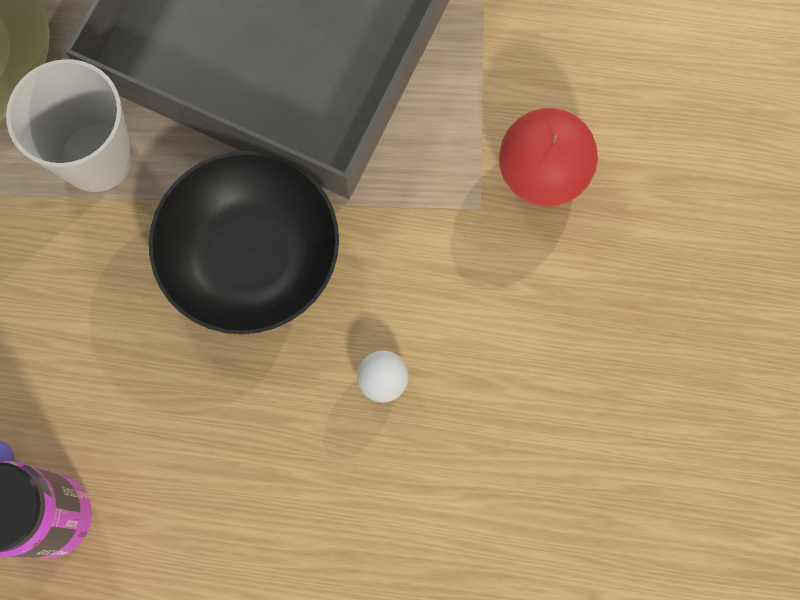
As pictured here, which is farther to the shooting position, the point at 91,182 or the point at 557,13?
the point at 557,13

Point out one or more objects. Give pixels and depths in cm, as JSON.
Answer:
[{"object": "ball", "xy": [382, 376], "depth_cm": 88.7}, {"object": "bowl", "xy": [243, 242], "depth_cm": 94.7}]

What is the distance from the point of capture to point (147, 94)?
938mm

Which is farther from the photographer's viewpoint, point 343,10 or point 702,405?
point 343,10

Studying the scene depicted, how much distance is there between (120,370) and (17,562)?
16.4 cm

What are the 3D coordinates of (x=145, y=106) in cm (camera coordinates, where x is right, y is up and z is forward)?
(-21.1, 16.0, 97.4)

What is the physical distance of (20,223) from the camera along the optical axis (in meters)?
0.96

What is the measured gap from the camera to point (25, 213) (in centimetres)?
95.8

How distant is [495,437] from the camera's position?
916 millimetres

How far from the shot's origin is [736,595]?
2.918 ft

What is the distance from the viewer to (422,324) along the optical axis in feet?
3.07

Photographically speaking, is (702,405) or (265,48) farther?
(265,48)

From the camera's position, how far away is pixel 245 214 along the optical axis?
952 mm

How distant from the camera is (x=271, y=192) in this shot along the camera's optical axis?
947 millimetres

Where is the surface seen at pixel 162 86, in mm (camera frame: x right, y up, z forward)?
(-197, 178, 979)

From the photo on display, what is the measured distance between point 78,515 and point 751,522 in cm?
50.6

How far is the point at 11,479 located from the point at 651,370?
0.48 m

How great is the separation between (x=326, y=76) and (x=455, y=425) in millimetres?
309
